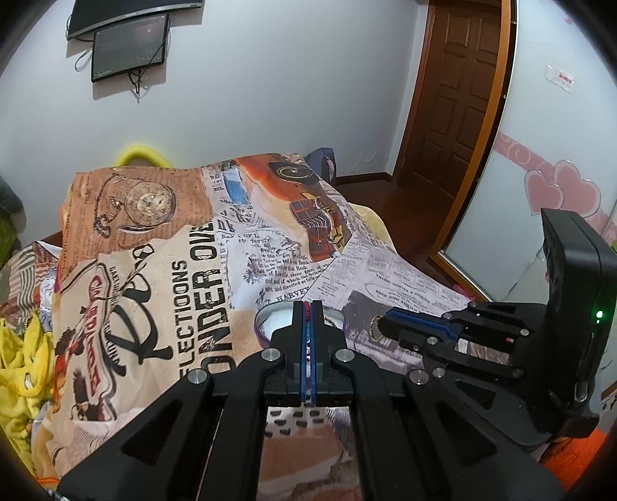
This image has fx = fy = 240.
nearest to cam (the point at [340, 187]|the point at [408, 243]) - The point at [408, 243]
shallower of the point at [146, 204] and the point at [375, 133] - The point at [146, 204]
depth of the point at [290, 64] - 109 centimetres
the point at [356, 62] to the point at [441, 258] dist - 143 centimetres
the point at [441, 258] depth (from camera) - 122 centimetres
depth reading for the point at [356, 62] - 126 centimetres
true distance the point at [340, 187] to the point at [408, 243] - 79 centimetres
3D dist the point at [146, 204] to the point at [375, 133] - 186 centimetres
